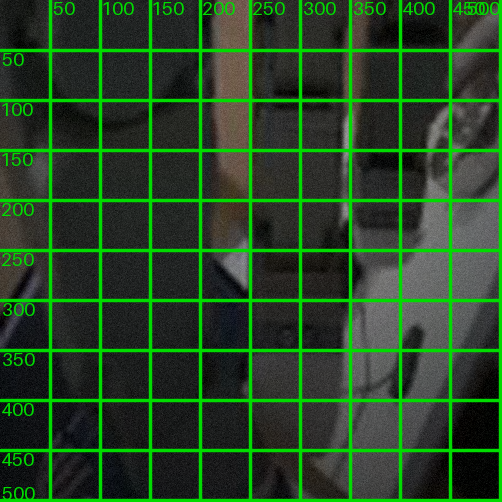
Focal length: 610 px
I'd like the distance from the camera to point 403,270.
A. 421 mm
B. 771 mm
B. 771 mm
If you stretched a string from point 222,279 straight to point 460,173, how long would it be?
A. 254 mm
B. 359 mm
B. 359 mm
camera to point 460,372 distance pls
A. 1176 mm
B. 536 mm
B. 536 mm
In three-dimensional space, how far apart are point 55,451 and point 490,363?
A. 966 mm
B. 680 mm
B. 680 mm
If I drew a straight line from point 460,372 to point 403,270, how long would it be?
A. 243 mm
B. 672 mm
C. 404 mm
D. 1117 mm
A. 243 mm
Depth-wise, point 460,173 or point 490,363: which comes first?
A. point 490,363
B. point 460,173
B. point 460,173
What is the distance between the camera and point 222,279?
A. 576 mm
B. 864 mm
B. 864 mm
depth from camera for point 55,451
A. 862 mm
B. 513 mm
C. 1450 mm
A. 862 mm
